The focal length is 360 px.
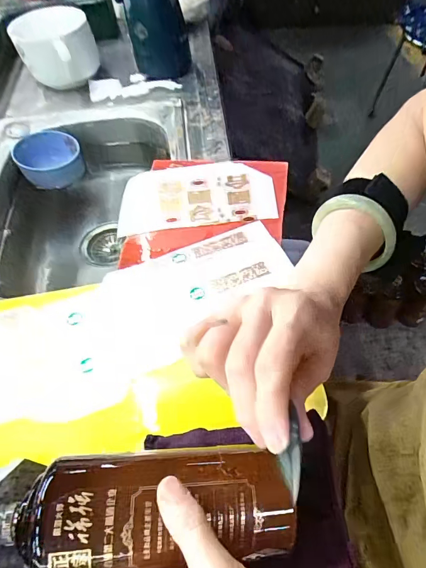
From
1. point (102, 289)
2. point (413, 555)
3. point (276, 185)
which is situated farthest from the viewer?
point (276, 185)

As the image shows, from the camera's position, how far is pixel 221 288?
17.87 inches

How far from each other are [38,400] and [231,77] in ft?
6.04

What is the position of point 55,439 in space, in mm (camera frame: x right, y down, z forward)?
(-161, 162, 373)

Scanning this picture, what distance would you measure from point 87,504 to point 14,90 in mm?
857

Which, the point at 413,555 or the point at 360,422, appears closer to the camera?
the point at 413,555

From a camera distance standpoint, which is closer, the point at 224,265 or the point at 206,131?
the point at 224,265

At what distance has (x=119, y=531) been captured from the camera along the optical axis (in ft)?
0.65

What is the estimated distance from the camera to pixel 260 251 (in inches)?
19.05

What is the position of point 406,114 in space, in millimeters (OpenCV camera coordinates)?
(175, -149, 332)

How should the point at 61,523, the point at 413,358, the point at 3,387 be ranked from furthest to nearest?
1. the point at 413,358
2. the point at 3,387
3. the point at 61,523

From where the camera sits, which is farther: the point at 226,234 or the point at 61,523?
the point at 226,234

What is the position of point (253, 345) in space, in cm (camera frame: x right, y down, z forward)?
(2.2, 3.3, 18.6)

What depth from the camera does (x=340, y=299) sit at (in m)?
0.26

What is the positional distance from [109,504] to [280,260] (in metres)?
0.34

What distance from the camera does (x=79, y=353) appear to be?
430 millimetres

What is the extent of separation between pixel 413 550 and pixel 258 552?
0.18 meters

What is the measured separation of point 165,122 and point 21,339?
48.5 centimetres

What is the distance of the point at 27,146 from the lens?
767 millimetres

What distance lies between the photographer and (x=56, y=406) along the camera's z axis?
0.40 m

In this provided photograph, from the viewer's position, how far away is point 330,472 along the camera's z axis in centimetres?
38.8

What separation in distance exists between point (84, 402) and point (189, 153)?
463 mm

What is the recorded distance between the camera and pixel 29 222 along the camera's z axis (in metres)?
0.79
